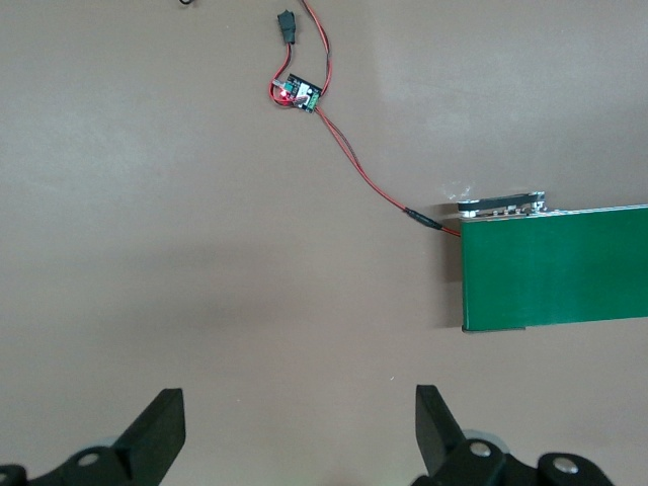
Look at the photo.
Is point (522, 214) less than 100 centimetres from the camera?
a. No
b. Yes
b
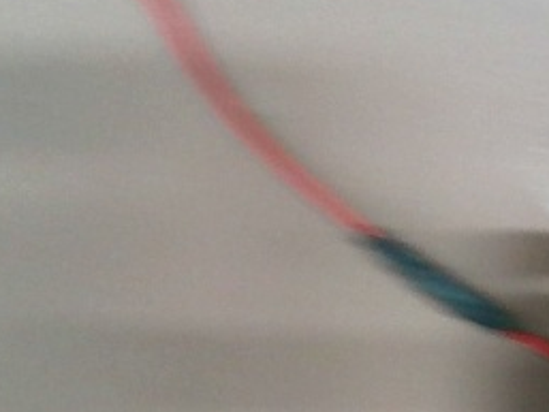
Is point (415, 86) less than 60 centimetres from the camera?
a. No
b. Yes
b
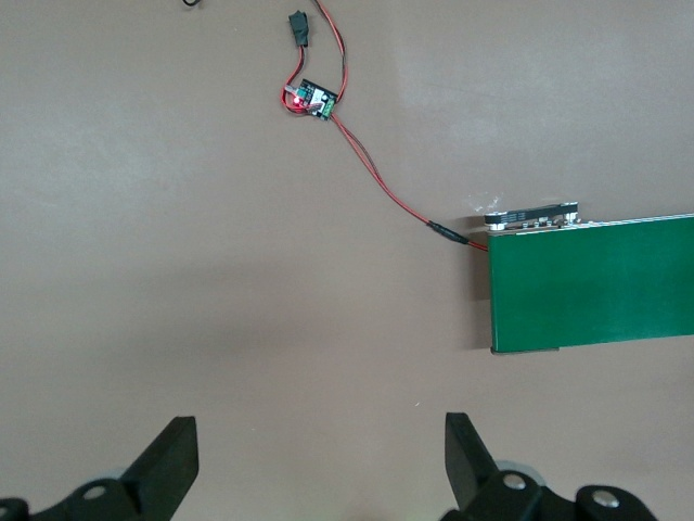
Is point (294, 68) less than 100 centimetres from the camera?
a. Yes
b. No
a
